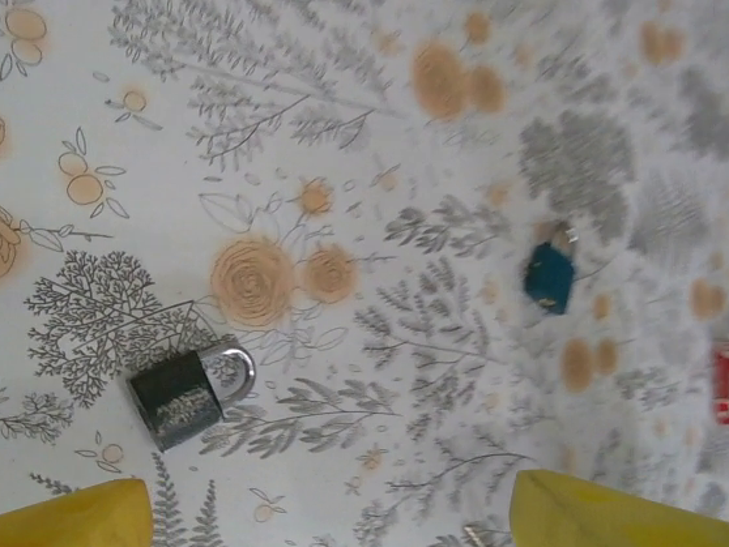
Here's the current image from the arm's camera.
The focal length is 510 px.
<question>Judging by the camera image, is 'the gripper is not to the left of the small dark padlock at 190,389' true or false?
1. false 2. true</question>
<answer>2. true</answer>
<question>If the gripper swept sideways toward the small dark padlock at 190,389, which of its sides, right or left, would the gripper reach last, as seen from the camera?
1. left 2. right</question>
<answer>1. left</answer>
